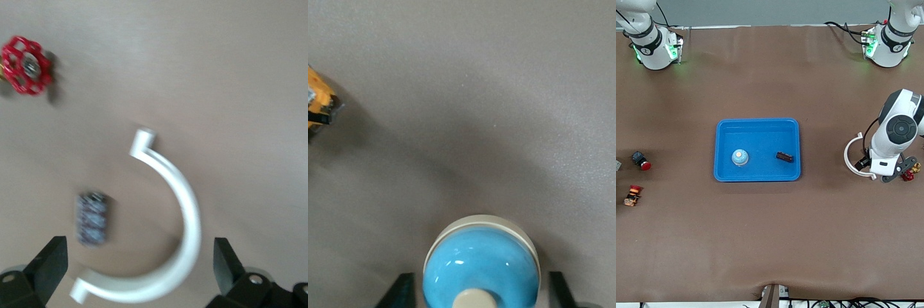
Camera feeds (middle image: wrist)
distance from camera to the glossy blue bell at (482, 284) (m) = 0.13
